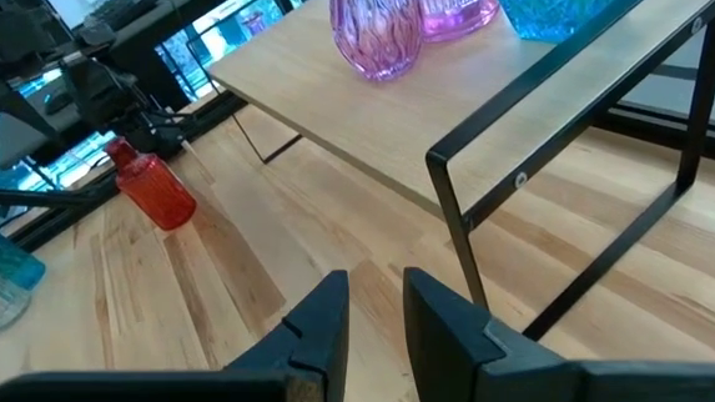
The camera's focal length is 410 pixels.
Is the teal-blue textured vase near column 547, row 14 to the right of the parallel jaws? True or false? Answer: true
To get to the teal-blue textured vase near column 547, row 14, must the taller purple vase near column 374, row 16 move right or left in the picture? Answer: right
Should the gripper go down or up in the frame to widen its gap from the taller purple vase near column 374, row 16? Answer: down
